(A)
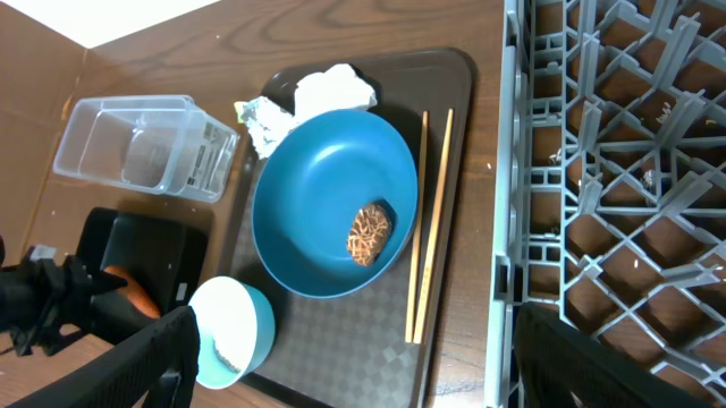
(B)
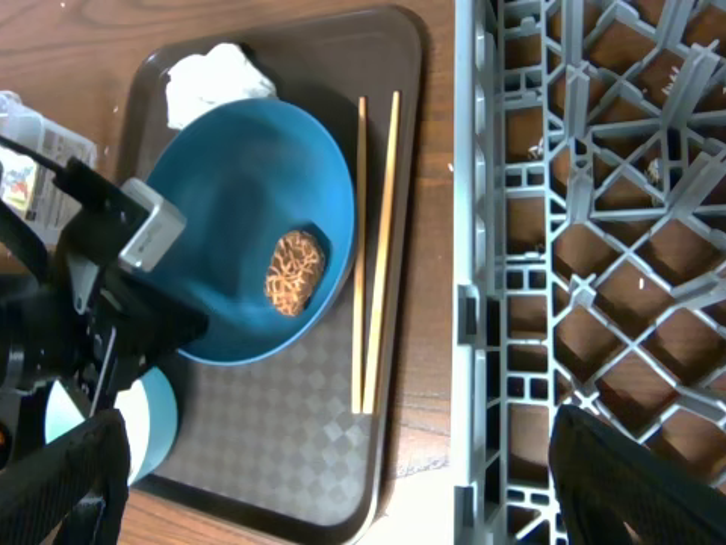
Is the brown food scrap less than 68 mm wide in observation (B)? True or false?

True

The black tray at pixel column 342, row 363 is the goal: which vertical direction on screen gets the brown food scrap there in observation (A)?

down

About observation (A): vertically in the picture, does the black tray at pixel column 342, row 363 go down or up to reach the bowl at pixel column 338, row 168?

up

